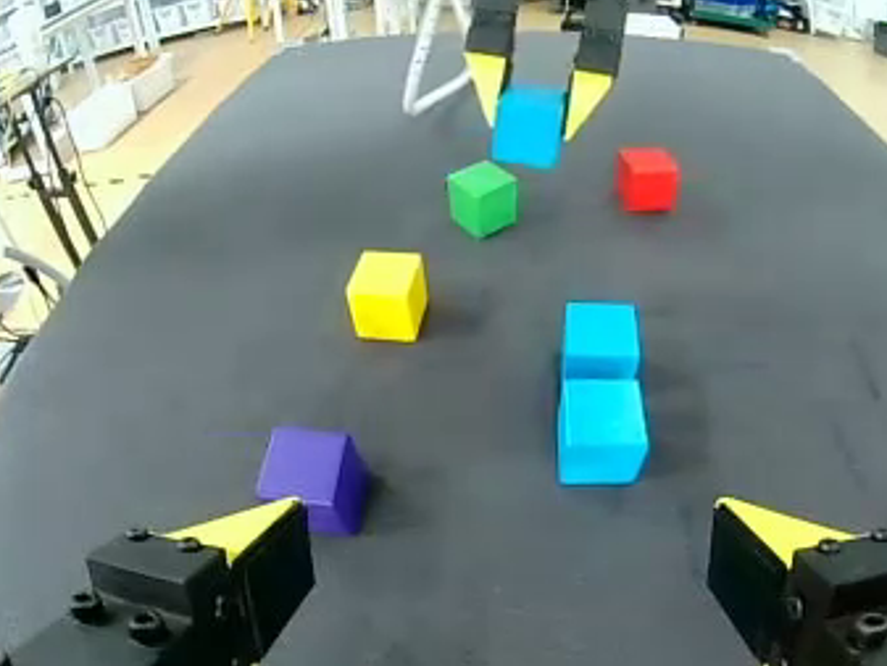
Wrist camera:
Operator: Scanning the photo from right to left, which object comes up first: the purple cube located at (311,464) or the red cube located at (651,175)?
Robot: The red cube
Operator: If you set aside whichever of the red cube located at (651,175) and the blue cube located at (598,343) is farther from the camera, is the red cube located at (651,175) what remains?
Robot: No
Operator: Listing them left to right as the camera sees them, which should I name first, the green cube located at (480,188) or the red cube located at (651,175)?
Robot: The green cube
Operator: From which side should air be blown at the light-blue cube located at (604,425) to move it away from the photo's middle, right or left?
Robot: Left
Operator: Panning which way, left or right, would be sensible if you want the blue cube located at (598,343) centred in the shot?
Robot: Right
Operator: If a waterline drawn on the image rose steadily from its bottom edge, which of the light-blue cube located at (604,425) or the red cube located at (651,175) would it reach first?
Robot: The light-blue cube
